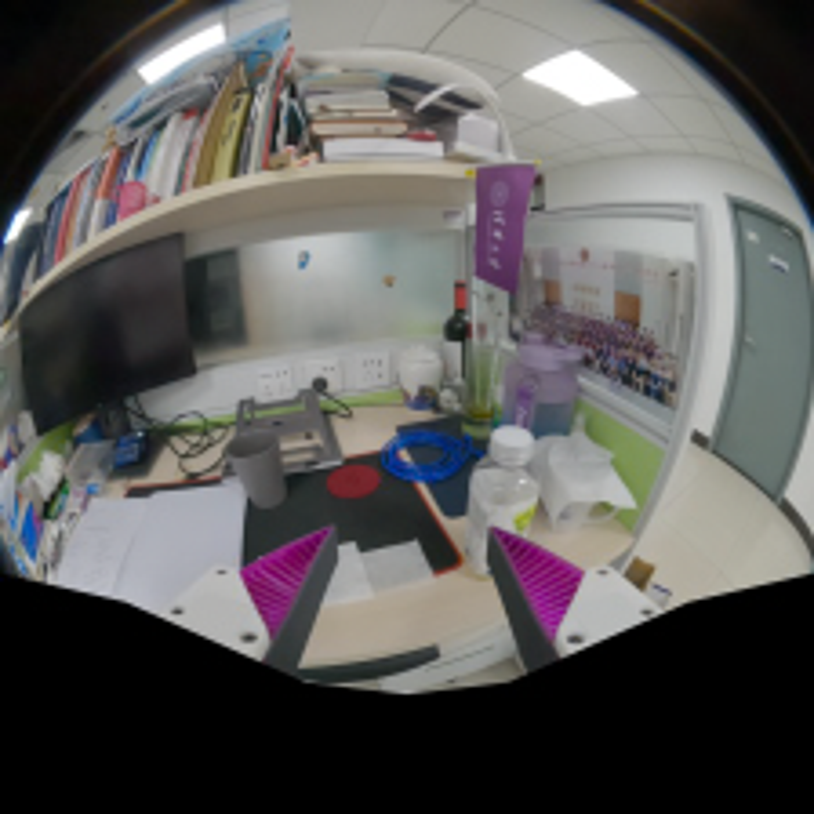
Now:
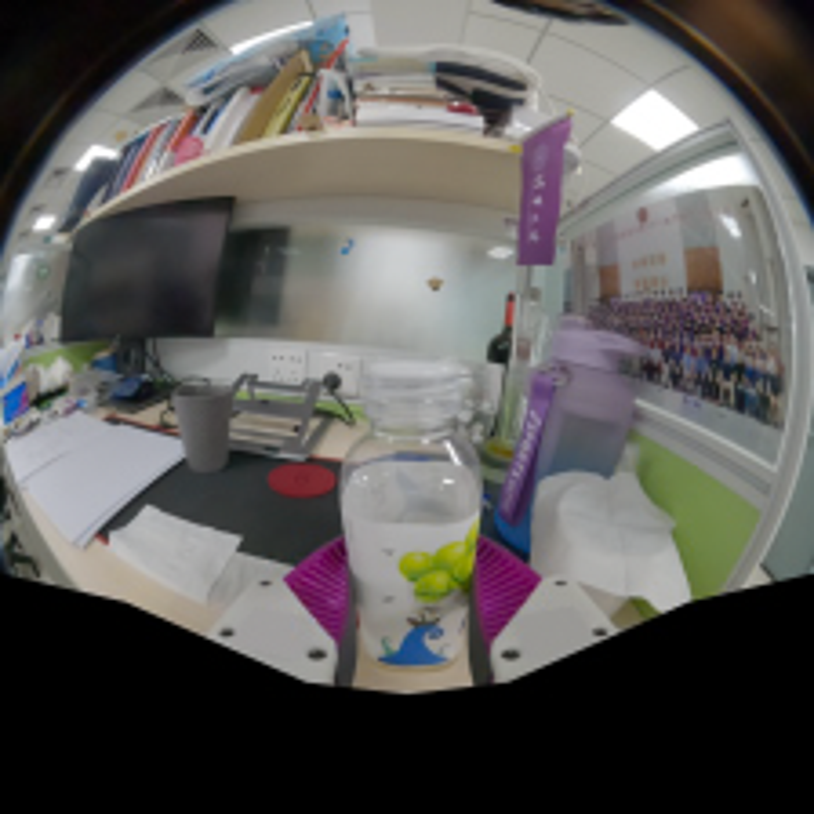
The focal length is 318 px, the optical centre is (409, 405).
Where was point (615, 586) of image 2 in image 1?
[590, 498]
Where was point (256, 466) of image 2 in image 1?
[309, 483]
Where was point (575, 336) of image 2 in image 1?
[538, 351]
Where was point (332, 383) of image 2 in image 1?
[320, 385]
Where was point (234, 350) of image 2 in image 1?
[219, 380]
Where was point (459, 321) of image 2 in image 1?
[415, 308]
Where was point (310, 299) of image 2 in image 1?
[280, 316]
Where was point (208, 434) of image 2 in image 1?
[275, 476]
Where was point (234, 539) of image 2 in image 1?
[351, 545]
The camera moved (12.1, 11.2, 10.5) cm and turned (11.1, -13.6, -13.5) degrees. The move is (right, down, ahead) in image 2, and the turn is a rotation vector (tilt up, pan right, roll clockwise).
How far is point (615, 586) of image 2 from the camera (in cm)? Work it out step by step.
In image 1: (590, 498)
Lens distortion: too large to triangulate
Estimated depth ≈ 11.6 cm
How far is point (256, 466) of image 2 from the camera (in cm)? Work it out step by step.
In image 1: (309, 483)
Lens distortion: too large to triangulate
Estimated depth ≈ 37.9 cm
